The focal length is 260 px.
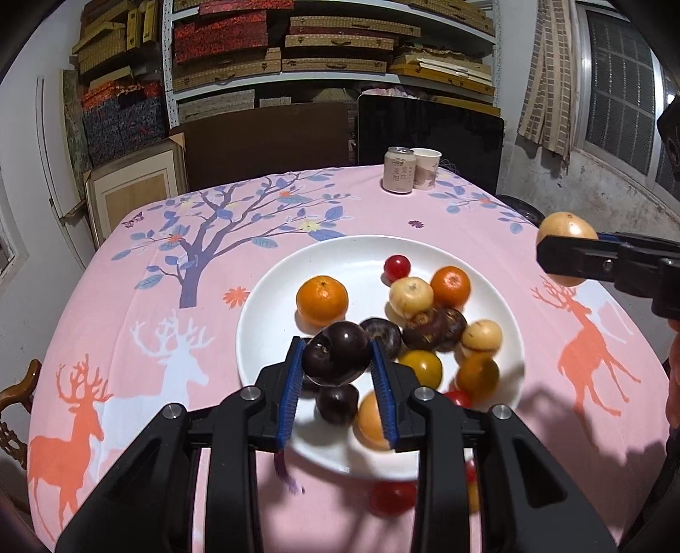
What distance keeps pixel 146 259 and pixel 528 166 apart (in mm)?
1878

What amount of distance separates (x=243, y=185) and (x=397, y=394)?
570 millimetres

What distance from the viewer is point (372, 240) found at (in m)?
0.308

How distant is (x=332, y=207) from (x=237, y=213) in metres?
0.174

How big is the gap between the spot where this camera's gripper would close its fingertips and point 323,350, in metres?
0.021

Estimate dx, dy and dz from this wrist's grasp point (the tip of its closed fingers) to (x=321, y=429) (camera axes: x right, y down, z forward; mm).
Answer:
(-10, 73, 36)

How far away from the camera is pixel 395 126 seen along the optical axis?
112.6cm

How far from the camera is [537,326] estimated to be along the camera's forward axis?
0.243 m

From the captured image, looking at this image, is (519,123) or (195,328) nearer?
(195,328)

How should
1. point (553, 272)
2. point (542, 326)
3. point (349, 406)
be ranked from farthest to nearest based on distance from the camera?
point (542, 326)
point (349, 406)
point (553, 272)

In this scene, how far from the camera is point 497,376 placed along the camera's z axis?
167mm

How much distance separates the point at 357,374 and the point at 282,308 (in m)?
0.151

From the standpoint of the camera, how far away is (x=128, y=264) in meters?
0.320

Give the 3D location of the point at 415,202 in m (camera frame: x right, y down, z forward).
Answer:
(0.155, -0.153, 0.482)

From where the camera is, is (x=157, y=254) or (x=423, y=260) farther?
(x=157, y=254)

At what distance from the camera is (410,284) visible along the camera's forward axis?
0.239 meters

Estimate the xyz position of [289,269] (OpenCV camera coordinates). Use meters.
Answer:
(-0.049, -0.011, 0.270)

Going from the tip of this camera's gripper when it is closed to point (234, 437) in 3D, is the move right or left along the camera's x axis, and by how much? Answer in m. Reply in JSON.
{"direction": "left", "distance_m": 0.027}

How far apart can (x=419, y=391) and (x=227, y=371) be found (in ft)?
0.617

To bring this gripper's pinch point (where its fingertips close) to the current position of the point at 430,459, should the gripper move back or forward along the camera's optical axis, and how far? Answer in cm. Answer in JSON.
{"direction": "back", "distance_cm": 7.9}

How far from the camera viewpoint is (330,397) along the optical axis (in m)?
0.163

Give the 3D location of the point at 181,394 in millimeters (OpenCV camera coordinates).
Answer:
(-137, 101, 186)

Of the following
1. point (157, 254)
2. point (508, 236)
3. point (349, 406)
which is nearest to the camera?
point (349, 406)

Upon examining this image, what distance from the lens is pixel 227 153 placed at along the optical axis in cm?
108.1

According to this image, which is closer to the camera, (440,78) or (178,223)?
(178,223)

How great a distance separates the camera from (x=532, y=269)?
1.053 ft

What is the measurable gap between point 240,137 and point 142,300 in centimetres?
108.9
